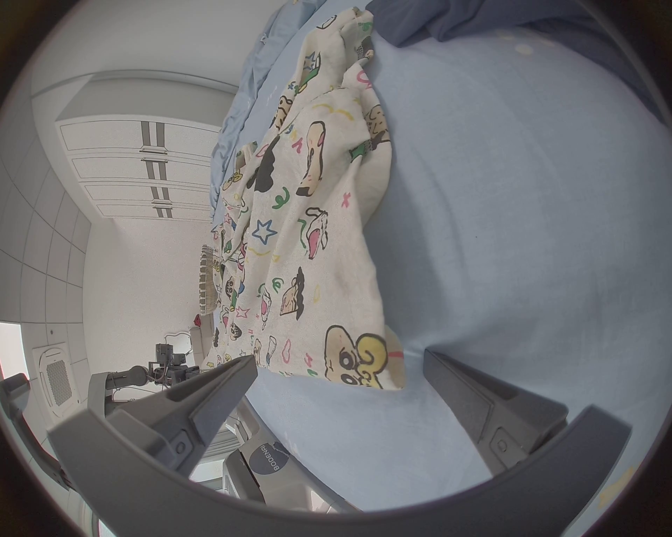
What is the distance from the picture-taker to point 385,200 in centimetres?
9.3

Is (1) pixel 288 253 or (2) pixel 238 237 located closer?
(1) pixel 288 253

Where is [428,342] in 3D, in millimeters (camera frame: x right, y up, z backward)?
(43, -33, -74)

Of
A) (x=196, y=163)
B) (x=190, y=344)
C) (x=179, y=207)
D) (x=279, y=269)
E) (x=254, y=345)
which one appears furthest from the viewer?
(x=190, y=344)

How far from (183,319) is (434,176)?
3680mm

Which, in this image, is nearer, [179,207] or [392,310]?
[392,310]

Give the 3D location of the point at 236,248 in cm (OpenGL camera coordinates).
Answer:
(-16.4, 3.4, -27.8)

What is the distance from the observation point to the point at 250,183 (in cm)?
22.3

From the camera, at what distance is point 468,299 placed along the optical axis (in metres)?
0.063

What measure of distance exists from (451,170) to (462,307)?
0.195 ft

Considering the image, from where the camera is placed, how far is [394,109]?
8.5 cm

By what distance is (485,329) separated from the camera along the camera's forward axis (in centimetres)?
5.6

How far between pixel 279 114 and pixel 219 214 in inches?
32.67

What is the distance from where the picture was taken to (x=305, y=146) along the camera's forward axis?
11.7 cm

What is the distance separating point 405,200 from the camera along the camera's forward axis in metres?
0.085

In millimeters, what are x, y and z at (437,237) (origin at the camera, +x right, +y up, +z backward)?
(45, 14, -73)

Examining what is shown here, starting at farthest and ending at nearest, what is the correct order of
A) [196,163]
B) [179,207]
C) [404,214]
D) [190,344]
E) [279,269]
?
[190,344] > [179,207] > [196,163] > [279,269] > [404,214]

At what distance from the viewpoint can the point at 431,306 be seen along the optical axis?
0.245ft

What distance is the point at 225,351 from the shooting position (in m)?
0.312

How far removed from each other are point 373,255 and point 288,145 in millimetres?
113

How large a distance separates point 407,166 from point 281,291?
145 millimetres

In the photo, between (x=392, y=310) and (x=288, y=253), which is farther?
(x=288, y=253)
